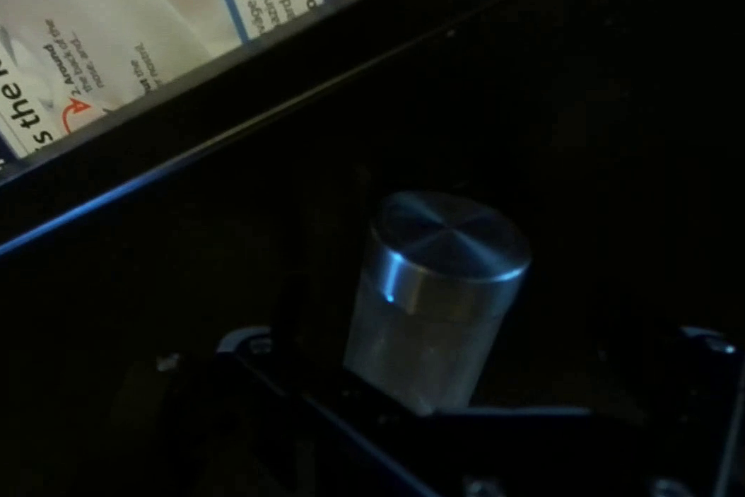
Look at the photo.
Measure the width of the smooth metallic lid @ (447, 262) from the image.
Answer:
4.0 centimetres
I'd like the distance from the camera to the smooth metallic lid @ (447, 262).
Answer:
12.8 centimetres
